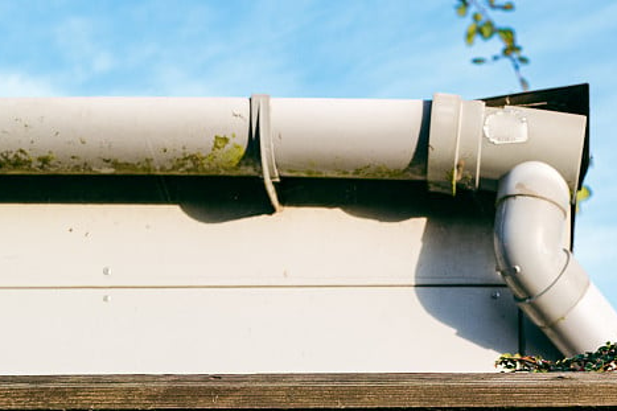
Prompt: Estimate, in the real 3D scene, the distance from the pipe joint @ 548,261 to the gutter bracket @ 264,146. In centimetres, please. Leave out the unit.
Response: 28.2

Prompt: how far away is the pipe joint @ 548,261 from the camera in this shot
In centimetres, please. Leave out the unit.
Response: 137.7

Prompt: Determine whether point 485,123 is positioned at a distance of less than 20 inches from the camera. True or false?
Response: false

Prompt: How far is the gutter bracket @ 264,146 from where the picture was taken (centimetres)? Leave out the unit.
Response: 137.1

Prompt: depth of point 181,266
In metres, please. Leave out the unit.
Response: 1.409

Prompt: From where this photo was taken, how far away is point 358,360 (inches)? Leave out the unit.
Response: 55.3

